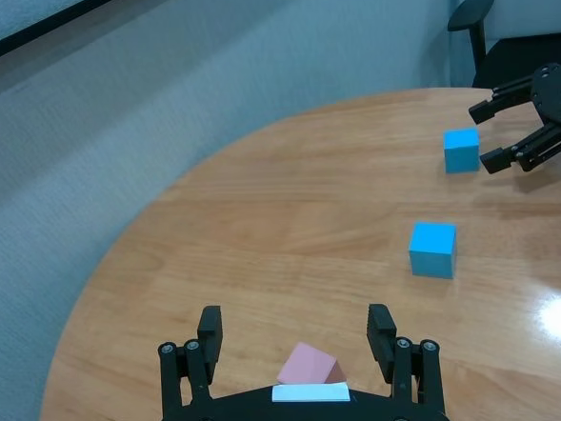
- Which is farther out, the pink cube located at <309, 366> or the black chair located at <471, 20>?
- The black chair.
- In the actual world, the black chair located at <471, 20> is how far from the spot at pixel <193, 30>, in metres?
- 0.856 meters.
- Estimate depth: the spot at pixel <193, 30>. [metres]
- 0.541 meters.
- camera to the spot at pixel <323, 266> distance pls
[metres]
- 0.341 meters.
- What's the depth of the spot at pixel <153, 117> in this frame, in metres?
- 0.519 meters.
